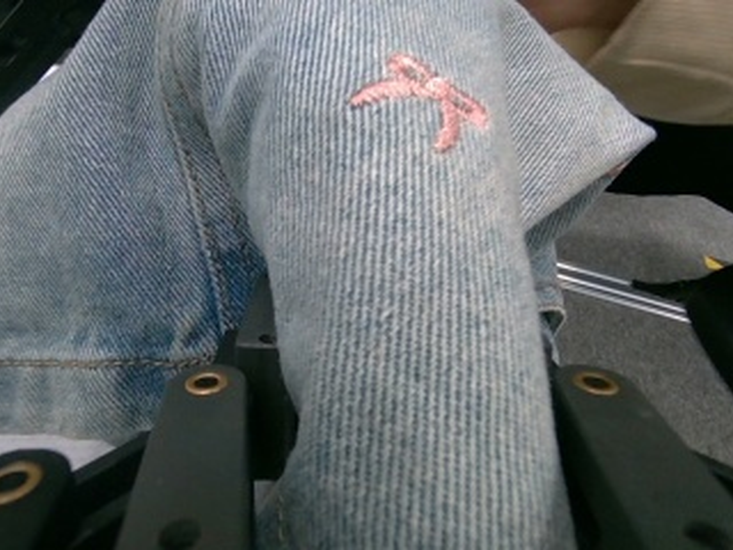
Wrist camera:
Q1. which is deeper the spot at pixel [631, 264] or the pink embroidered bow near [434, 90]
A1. the spot at pixel [631, 264]

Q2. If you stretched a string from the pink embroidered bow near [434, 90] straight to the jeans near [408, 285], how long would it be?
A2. 3.2 cm

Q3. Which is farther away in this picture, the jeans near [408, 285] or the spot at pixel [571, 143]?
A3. the spot at pixel [571, 143]

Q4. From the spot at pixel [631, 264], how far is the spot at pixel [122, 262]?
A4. 141.1 cm

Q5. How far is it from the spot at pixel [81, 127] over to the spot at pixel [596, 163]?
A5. 10.7 cm

